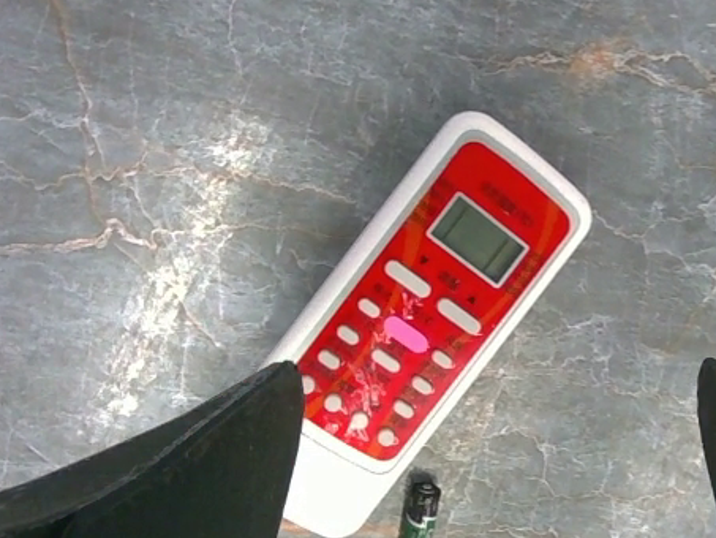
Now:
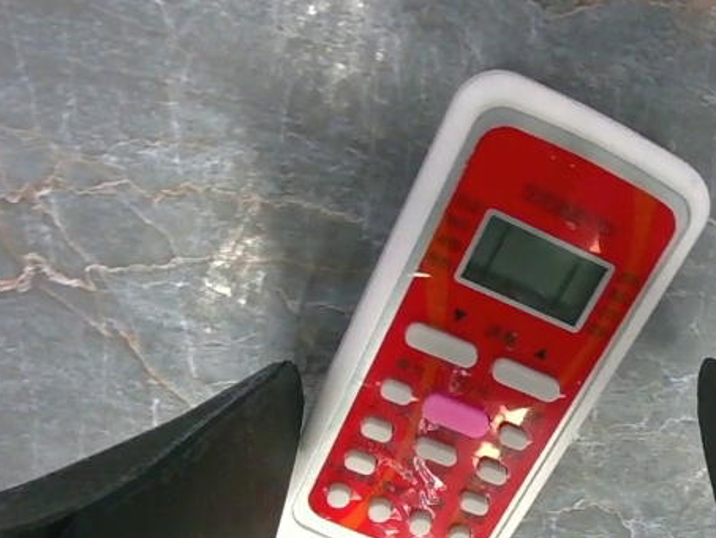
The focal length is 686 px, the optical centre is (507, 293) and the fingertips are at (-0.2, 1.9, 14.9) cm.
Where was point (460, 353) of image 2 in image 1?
[419, 287]
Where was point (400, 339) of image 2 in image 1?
[381, 269]
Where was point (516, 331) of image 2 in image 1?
[458, 279]
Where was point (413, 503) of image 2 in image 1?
[358, 403]
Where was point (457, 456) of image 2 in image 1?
[400, 367]
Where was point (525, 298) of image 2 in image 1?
[468, 257]
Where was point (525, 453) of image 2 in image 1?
[448, 372]
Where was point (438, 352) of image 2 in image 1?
[405, 282]
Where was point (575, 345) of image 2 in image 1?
[495, 297]
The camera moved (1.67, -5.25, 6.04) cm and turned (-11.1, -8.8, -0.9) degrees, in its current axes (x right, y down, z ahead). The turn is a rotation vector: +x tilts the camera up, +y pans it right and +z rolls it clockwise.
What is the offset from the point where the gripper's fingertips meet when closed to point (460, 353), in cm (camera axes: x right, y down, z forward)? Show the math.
In image 1: (419, 287)
Lens distortion: small
Corrected for the turn = (419, 287) rotated by (11.1, 8.8, 0.9) degrees = (526, 152)
Shift in y = 152 − 353 = -201 px
Pixels from centre = 152 − 293 = -141 px
Depth = (focal length × move down − pixels from centre × move ahead) / shift = (686 × (-5.25) − (-141) × 6.04) / (-201) = (-3601.5 − (-851.64)) / (-201) = -2749.86 / (-201) = 13.7 cm
Right of the camera = (x − centre x) × depth / focal length = (460 − 507) × 13.7 / 686 = -0.9 cm
Down from the camera = (y − centre y) × depth / focal length = (353 − 293) × 13.7 / 686 = 1.2 cm
Offset = (right, down, depth) − fingertips = (-0.9, 1.2, 13.7) − (-0.2, 1.9, 14.9) = (-0.7, -0.7, -1.2) cm
Between the fingers? maybe
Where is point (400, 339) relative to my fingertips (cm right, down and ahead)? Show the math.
In image 1: (381, 269)
Lens distortion: small
Corrected for the turn = (381, 269) rotated by (11.1, 8.8, 0.9) degrees = (488, 133)
Shift in y = 133 − 339 = -206 px
Pixels from centre = 133 − 293 = -160 px
Depth = (focal length × move down − pixels from centre × move ahead) / shift = (686 × (-5.25) − (-160) × 6.04) / (-206) = (-3601.5 − (-966.4)) / (-206) = -2635.1 / (-206) = 12.8 cm
Right of the camera = (x − centre x) × depth / focal length = (400 − 507) × 12.8 / 686 = -2.0 cm
Down from the camera = (y − centre y) × depth / focal length = (339 − 293) × 12.8 / 686 = 0.9 cm
Offset = (right, down, depth) − fingertips = (-2.0, 0.9, 12.8) − (-0.2, 1.9, 14.9) = (-1.8, -1.0, -2.1) cm
Between the fingers? no
